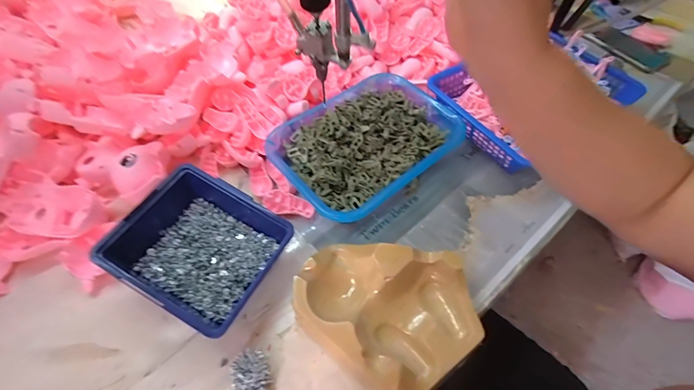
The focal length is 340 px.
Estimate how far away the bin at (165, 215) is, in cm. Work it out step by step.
Opposite edges: (136, 207), (258, 286)
True span ≈ 17.0 cm
Apparent span = √((258 − 136)² + (286 − 207)²) = 145 px
Distance = focal length × true span ÷ apparent span = 340 × 17.0 ÷ 145 = 39.9 cm
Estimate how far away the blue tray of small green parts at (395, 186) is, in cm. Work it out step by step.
Opposite edges: (298, 192), (427, 94)
True span ≈ 24.0 cm
Apparent span = √((427 − 298)² + (192 − 94)²) = 162 px
Distance = focal length × true span ÷ apparent span = 340 × 24.0 ÷ 162 = 50.4 cm
